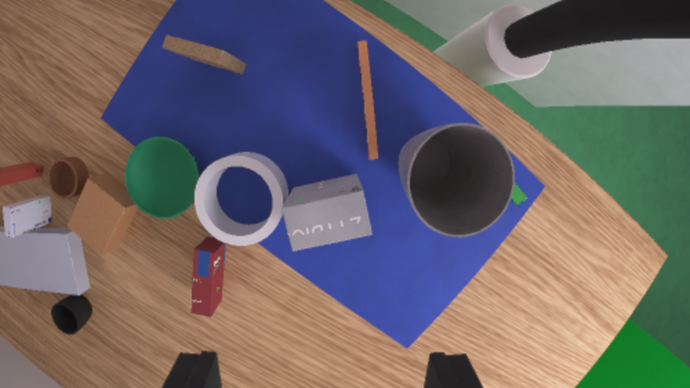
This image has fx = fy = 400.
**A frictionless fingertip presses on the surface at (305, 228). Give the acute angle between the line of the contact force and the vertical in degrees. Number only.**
0

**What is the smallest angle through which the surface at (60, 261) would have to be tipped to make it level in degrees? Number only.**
0

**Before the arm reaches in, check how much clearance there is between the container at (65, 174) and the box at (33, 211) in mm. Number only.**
29

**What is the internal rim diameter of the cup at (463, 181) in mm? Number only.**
89

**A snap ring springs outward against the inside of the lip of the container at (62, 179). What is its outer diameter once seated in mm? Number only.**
46

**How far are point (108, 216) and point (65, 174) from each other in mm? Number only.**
114

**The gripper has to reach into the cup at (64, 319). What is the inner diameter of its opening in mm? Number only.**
46

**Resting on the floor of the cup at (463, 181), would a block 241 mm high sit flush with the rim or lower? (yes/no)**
no

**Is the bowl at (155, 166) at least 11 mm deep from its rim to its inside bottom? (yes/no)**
yes

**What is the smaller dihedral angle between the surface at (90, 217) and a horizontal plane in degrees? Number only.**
0

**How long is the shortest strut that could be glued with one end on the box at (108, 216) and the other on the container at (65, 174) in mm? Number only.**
18

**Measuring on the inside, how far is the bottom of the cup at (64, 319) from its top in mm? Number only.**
42

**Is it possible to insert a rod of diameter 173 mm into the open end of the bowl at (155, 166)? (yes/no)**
no

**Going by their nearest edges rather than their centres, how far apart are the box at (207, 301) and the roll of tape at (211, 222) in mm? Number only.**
16

